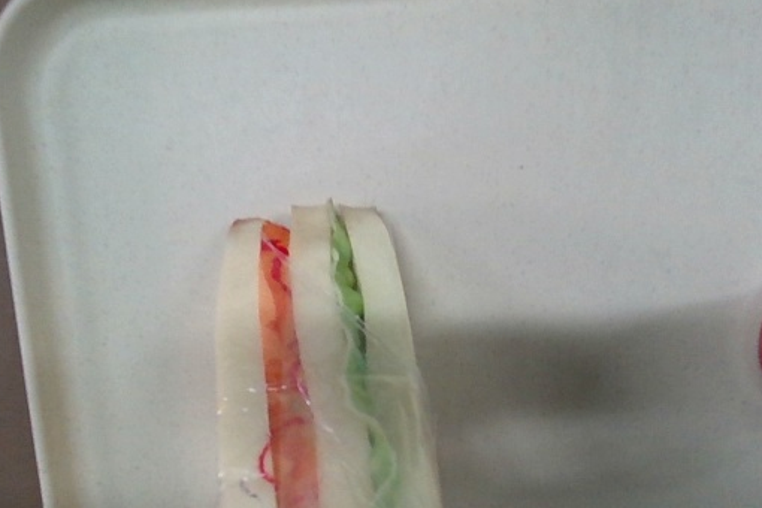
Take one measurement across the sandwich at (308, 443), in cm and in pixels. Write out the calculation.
Real span ≈ 4.7 cm
Edges: (218, 443), (432, 443)
Span in the image = 432 − 218 = 214 px
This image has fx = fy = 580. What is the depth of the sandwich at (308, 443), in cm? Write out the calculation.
Depth = focal length × real span ÷ span in the image = 580 × 4.7 ÷ 214 = 12.7 cm
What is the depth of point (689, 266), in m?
0.18
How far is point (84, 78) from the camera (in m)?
0.17
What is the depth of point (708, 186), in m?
0.18
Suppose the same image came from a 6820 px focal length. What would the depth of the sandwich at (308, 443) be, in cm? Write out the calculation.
Depth = focal length × real span ÷ span in the image = 6820 × 4.7 ÷ 214 = 149.8 cm
